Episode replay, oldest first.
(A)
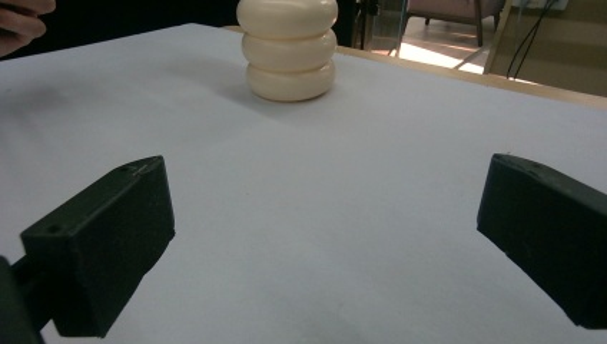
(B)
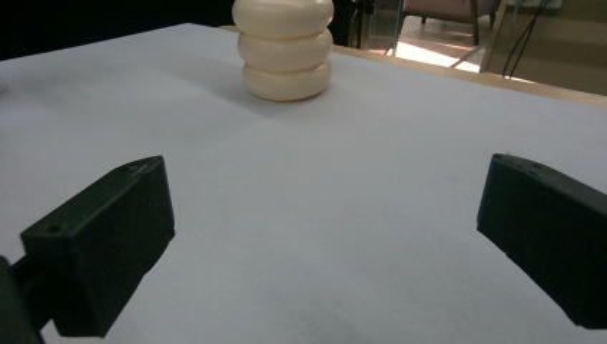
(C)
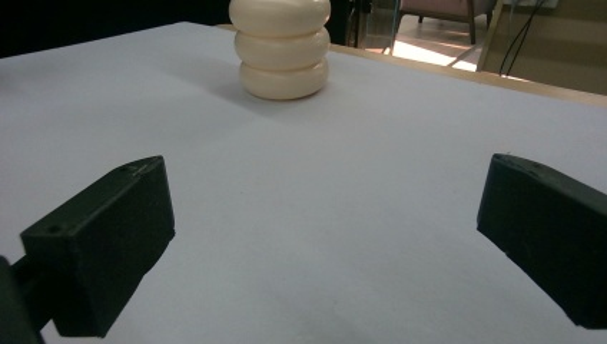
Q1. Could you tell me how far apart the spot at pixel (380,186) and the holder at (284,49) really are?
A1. The distance of the spot at pixel (380,186) from the holder at (284,49) is about 17.2 cm.

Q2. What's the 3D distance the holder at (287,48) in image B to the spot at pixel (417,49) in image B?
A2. The distance from the holder at (287,48) in image B to the spot at pixel (417,49) in image B is 299.6 cm.

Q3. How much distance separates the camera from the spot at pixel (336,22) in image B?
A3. In camera coordinates, the spot at pixel (336,22) in image B has a depth of 151.0 cm.

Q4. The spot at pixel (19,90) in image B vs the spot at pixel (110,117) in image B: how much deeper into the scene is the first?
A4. Behind the spot at pixel (110,117) in image B, at a greater camera distance, sits the spot at pixel (19,90) in image B, by 6.3 cm.

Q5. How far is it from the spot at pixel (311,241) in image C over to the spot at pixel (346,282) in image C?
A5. The real-world distance between the spot at pixel (311,241) in image C and the spot at pixel (346,282) in image C is approximately 3.2 cm.

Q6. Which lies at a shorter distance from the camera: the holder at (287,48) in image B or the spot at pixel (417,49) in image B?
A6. In the comparison between the holder at (287,48) in image B and the spot at pixel (417,49) in image B, the closer to the camera is the holder at (287,48) in image B.

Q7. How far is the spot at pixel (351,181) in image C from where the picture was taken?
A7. The depth of the spot at pixel (351,181) in image C is 22.5 cm.

